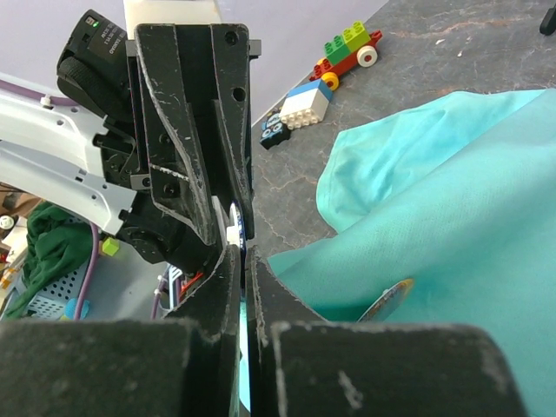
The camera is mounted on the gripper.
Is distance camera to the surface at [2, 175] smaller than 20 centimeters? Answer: Nope.
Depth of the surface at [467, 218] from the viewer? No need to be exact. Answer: 25 centimeters.
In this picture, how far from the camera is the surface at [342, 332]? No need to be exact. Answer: 3 centimeters.
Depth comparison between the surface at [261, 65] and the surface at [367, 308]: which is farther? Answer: The surface at [261, 65].
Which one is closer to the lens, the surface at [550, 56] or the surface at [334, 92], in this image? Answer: The surface at [550, 56].
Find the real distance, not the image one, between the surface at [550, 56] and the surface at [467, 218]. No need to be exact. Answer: 24 centimeters.
